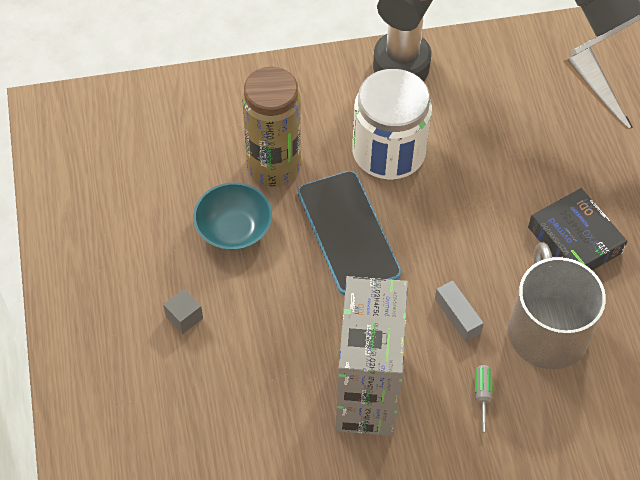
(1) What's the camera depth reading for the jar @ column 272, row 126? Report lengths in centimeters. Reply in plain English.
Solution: From the viewpoint of this photo, the jar @ column 272, row 126 is 136cm away.
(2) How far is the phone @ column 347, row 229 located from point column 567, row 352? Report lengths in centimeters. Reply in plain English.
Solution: The Euclidean distance from the phone @ column 347, row 229 to point column 567, row 352 measures 28cm.
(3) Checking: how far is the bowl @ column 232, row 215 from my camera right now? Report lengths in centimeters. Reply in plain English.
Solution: The distance between the lens and the bowl @ column 232, row 215 is 144cm.
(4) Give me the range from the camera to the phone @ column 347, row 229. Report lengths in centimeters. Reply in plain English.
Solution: The estimated depth of the phone @ column 347, row 229 from the camera is 143cm.
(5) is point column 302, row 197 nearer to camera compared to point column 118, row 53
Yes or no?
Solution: Yes.
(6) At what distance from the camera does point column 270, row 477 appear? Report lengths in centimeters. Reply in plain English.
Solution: From the viewpoint of this photo, point column 270, row 477 is 129cm away.
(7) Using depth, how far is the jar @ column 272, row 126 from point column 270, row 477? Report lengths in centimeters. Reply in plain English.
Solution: The actual distance between the jar @ column 272, row 126 and point column 270, row 477 is close to 37cm.
